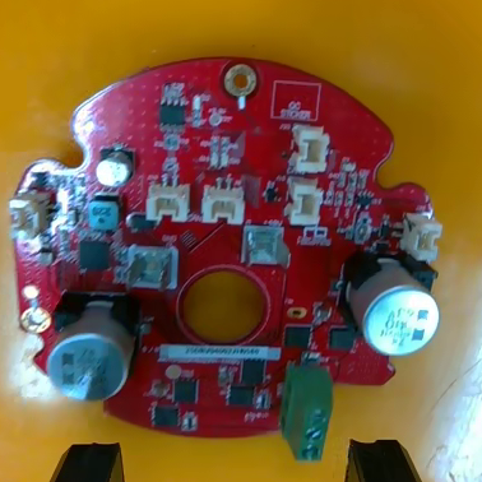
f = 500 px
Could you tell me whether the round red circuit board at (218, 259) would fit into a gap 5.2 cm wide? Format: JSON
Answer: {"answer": false}
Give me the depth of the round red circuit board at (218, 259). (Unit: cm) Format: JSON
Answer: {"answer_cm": 11.0}
